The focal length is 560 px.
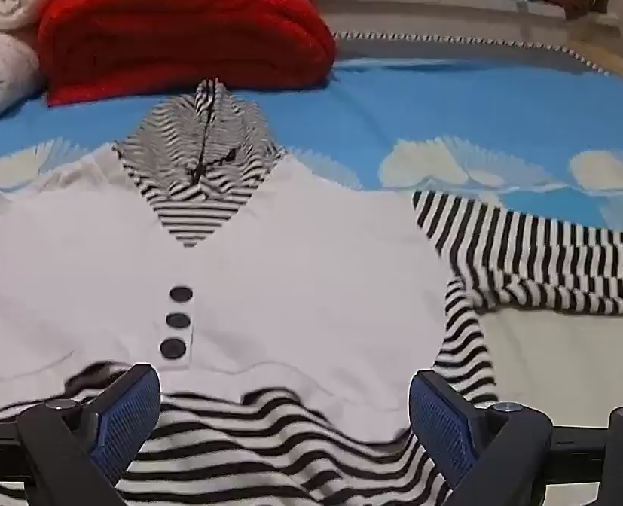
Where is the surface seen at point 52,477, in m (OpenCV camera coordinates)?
(-0.035, 0.031, 0.068)

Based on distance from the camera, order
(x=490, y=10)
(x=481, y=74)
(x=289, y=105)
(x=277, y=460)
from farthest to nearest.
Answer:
(x=490, y=10) → (x=481, y=74) → (x=289, y=105) → (x=277, y=460)

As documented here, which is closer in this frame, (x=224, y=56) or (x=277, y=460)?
(x=277, y=460)

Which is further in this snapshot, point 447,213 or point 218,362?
point 447,213

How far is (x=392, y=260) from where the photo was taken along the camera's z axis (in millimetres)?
542

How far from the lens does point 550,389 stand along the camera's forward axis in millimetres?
391

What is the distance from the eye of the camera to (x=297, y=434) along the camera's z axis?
340mm

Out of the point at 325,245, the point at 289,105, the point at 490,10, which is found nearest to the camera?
the point at 325,245

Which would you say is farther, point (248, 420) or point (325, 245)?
point (325, 245)

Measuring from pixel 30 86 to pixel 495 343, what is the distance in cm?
98.4

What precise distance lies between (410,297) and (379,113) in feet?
1.726

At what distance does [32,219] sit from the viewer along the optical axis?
595mm

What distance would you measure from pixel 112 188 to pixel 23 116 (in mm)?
443

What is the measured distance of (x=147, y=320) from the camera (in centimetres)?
45.1

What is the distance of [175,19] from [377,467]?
0.869 metres

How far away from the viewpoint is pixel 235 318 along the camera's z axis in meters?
0.454

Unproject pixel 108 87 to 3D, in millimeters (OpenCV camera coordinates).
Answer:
(-384, -316, 995)

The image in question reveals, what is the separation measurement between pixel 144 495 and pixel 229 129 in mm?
637

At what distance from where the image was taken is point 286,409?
1.170ft

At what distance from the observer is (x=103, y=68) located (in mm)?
982

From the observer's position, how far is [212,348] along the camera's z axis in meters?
0.424

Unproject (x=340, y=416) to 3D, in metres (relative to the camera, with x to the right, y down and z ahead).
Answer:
(0.020, 0.110, 0.367)

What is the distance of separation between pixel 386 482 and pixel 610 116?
0.968 meters
